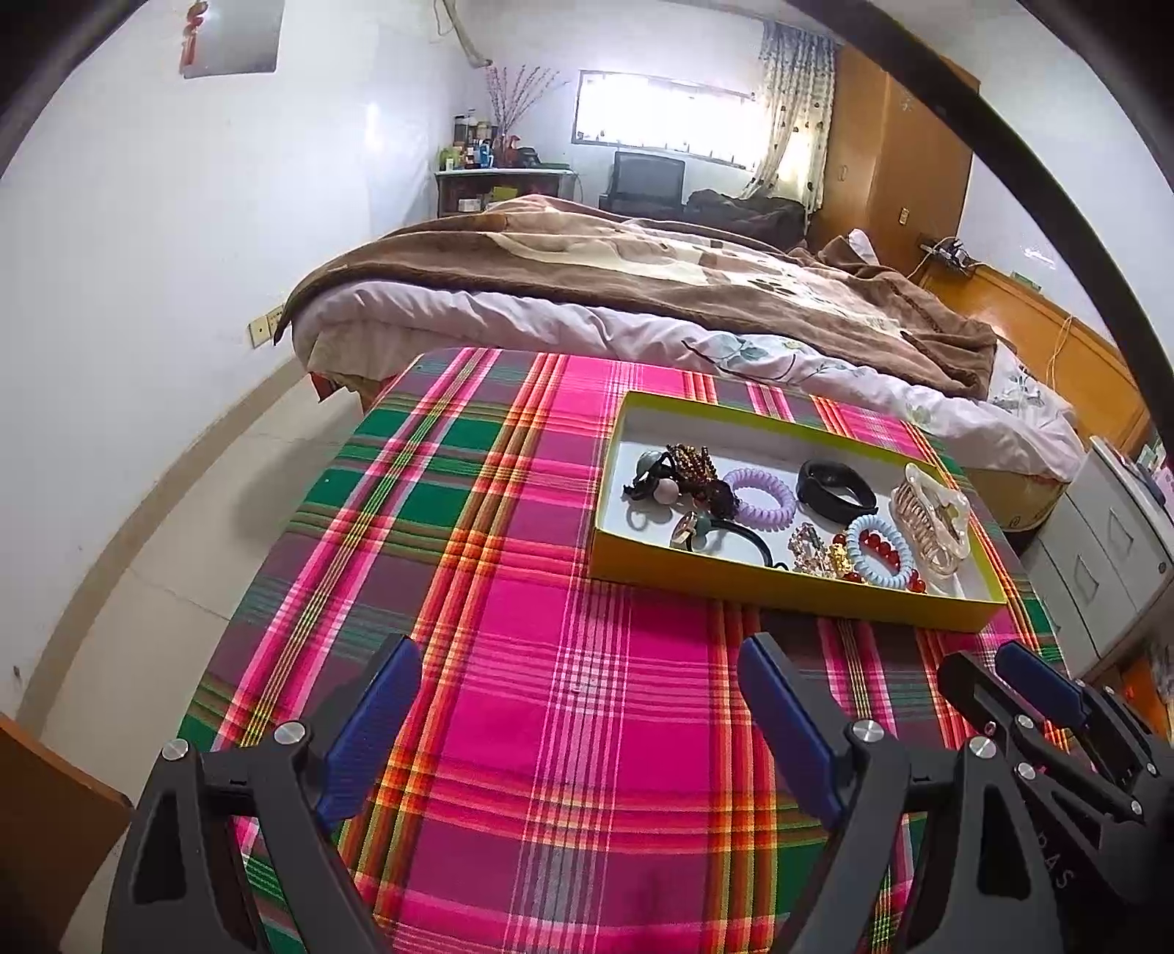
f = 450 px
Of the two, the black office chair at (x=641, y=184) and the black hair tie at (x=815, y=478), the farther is the black office chair.
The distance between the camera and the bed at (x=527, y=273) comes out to 75.0 centimetres.
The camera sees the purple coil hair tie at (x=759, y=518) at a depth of 26.4 centimetres.
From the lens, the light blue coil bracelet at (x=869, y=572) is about 23.1 centimetres away.
